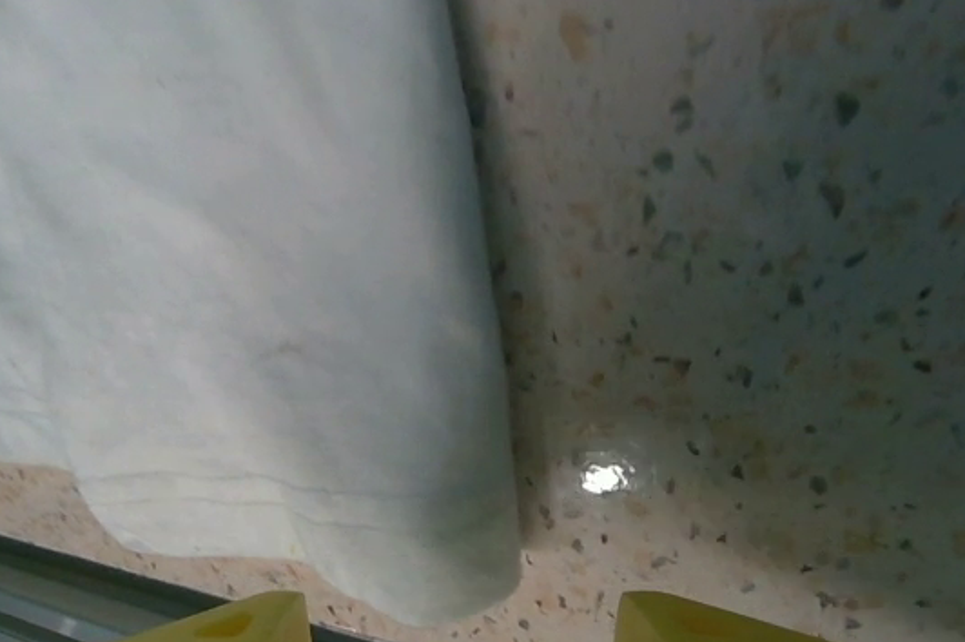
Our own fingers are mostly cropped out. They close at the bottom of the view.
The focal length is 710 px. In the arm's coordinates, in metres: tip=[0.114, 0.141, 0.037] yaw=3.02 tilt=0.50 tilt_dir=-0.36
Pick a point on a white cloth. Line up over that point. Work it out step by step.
White cloth: at (176, 249)
Where the gripper would land: (531, 531)
Offset right in the image ~ -0.076 m
Offset up in the image ~ 0.039 m
Image right, in the arm's axes = (cos(yaw), sin(yaw)) = (cos(3.02), sin(3.02)) = (-0.993, 0.121)
Image up, in the arm's axes = (-sin(yaw), cos(yaw)) = (-0.121, -0.993)
Move = offset right * image right + offset up * image up = -0.076 * (-0.993, 0.121) + 0.039 * (-0.121, -0.993) = (0.071, -0.048) m
Target = tip + move = (0.114, 0.141) + (0.071, -0.048) = (0.185, 0.093) m
Length of the move = sqrt(0.071**2 + (-0.048)**2) = 0.086 m
Already lined up (within 0.02 m)? 0.086 >= 0.02, so no
